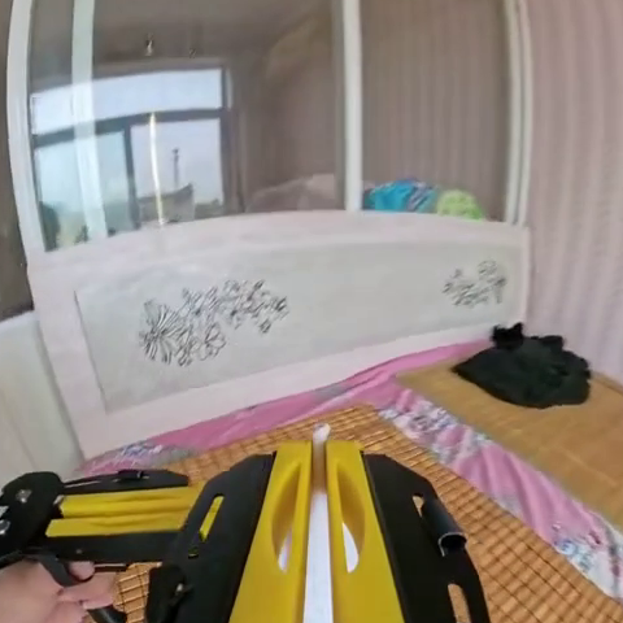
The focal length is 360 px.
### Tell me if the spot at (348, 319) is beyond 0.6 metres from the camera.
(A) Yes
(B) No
(A) Yes

